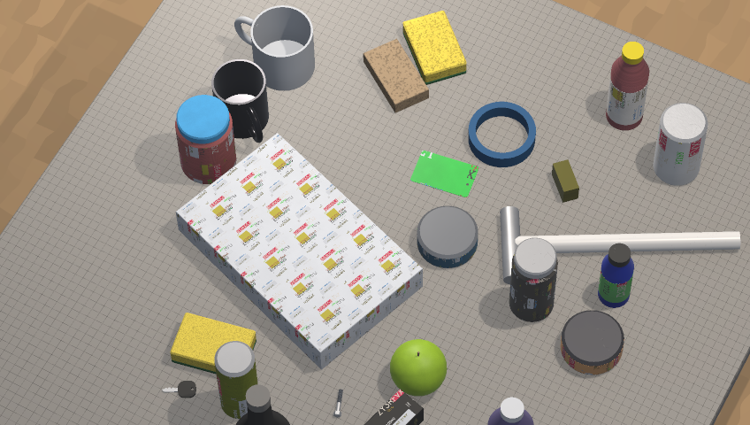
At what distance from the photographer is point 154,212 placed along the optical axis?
3586 millimetres

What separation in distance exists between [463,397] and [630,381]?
0.23 m

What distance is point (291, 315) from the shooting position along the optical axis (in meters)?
3.44

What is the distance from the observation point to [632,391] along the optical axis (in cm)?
343.6

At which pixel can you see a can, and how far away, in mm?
[447,236], 3520 mm

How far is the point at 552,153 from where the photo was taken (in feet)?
11.90

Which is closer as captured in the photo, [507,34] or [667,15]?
[507,34]

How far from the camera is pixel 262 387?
3111 millimetres

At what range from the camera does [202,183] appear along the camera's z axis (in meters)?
3.60

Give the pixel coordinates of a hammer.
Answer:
[609,240]

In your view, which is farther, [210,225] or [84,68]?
[84,68]

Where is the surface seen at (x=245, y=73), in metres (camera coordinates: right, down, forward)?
(-0.185, -0.198, 3.632)

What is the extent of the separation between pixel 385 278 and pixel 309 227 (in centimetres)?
13.2

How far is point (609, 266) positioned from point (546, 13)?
49.3 cm

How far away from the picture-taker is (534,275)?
337.6cm

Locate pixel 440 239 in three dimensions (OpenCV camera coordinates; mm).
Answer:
(90, 37, 3518)

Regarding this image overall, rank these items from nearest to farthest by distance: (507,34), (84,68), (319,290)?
(319,290), (507,34), (84,68)

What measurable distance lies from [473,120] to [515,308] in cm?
30.8

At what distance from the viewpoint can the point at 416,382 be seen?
3384 mm
